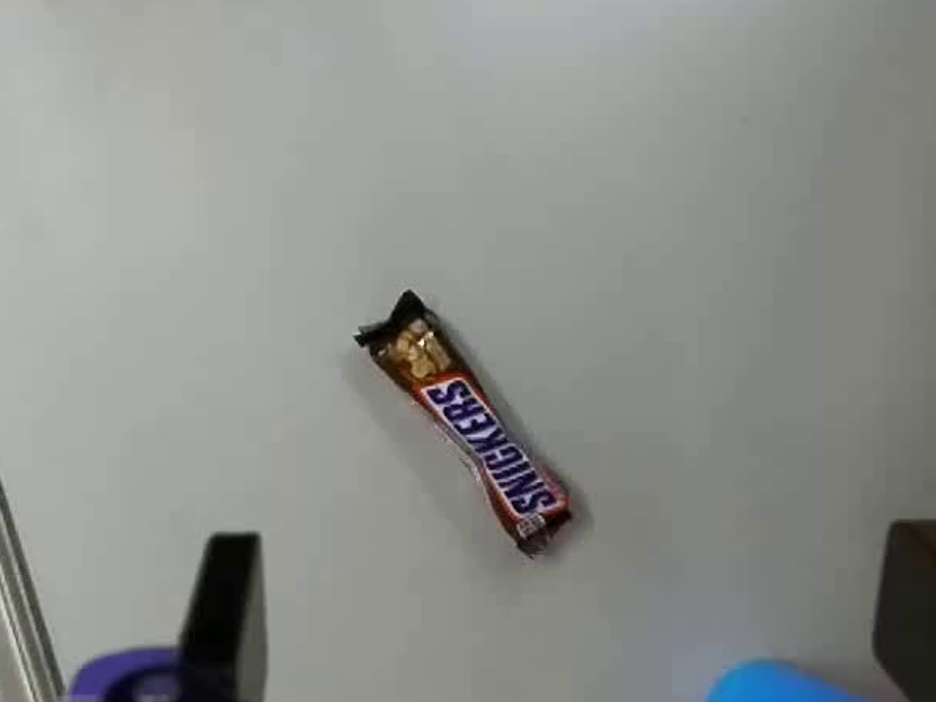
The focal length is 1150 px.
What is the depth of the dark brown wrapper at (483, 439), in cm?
51.5
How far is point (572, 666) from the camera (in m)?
0.548
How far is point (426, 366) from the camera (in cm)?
49.2
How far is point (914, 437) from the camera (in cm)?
55.9
